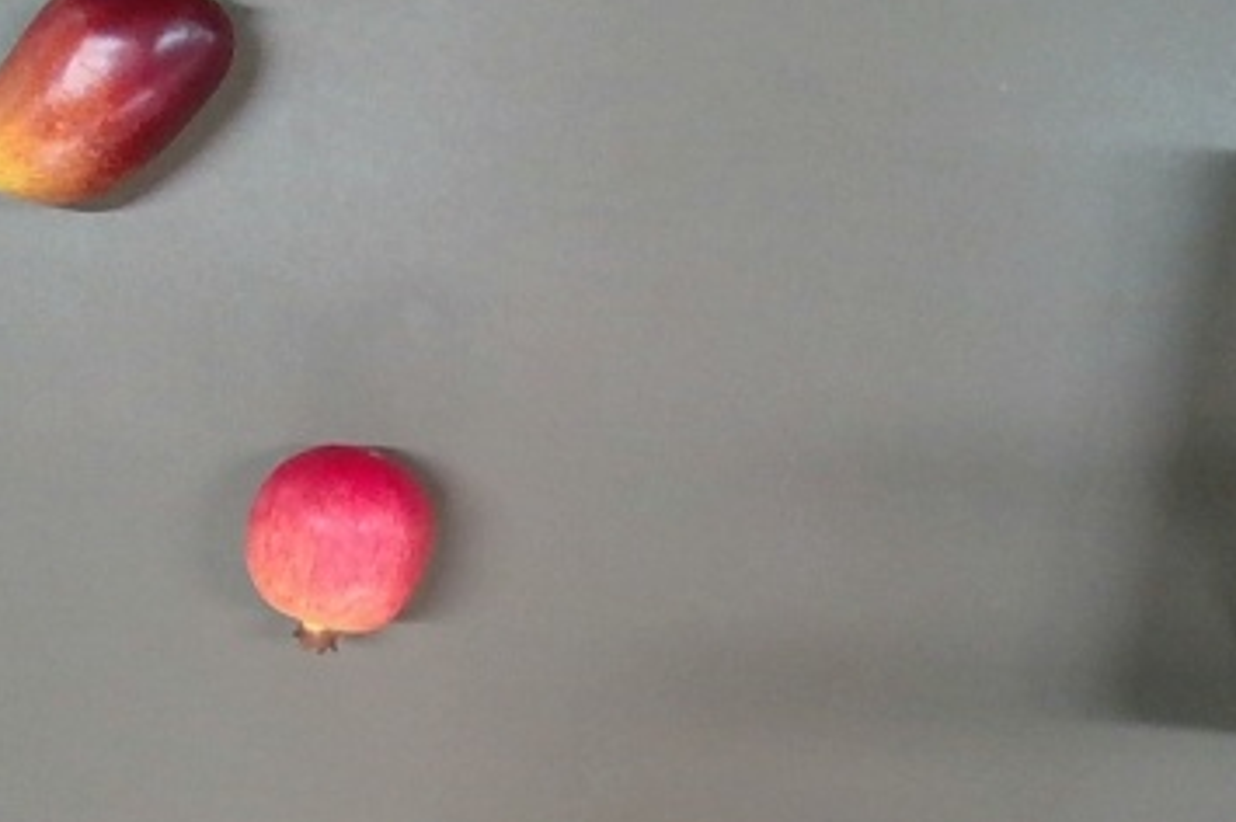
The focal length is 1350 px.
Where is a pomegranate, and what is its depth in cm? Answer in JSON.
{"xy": [339, 531], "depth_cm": 54.0}
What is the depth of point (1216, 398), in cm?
58.7
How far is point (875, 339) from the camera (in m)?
0.584
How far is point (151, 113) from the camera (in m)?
0.527
